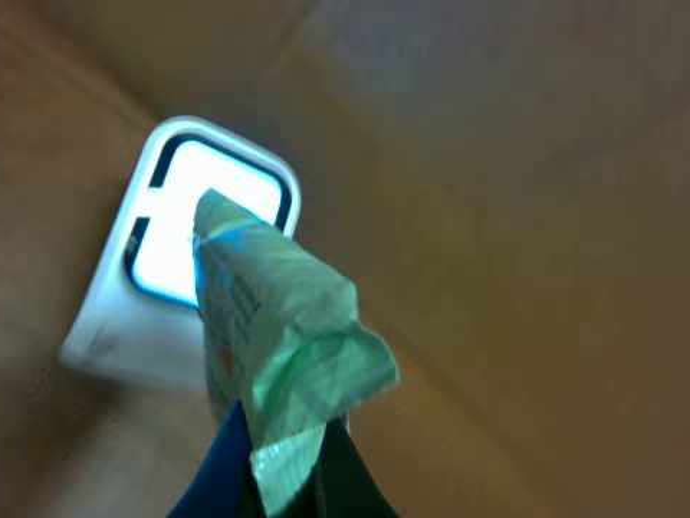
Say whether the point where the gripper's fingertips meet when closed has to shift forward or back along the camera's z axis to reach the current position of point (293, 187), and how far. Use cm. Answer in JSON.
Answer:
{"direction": "forward", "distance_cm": 14.2}

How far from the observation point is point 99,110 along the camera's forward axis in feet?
0.925

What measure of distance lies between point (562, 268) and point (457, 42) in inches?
5.66

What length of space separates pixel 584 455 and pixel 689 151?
263mm

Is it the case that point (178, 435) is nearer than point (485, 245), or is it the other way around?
point (178, 435)

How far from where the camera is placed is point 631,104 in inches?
8.48

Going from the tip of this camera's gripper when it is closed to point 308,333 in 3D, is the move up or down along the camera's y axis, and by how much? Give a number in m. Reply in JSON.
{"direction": "up", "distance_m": 0.022}

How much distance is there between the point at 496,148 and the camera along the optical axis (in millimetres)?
251

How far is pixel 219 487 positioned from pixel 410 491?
0.305 meters

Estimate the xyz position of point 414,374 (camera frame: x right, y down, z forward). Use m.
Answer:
(0.053, 0.090, 0.370)

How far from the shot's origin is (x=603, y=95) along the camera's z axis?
21.7cm

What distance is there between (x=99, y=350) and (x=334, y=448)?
0.193 meters

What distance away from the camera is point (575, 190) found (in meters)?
0.251

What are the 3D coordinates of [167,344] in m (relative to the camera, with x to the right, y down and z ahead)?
(-0.085, 0.041, 0.216)

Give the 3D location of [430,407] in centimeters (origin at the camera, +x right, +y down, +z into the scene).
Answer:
(6.5, 11.5, 36.7)

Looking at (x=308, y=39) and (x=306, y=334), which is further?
(x=308, y=39)

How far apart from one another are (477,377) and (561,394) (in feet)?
0.190

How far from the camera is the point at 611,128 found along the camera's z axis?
22.5cm

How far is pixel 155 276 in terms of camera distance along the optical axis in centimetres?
19.8

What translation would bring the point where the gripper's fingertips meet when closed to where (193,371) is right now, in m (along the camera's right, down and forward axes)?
(-0.071, 0.026, 0.147)

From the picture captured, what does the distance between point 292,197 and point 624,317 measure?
21.1cm

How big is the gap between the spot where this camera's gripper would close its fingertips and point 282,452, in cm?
2.6

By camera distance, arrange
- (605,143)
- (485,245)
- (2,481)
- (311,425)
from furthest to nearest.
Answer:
(485,245) > (605,143) > (2,481) > (311,425)

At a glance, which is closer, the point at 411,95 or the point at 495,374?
the point at 411,95

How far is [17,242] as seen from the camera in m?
0.226

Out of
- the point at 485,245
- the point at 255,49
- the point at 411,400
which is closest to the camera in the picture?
the point at 255,49

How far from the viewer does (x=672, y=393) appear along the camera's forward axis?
0.316 meters
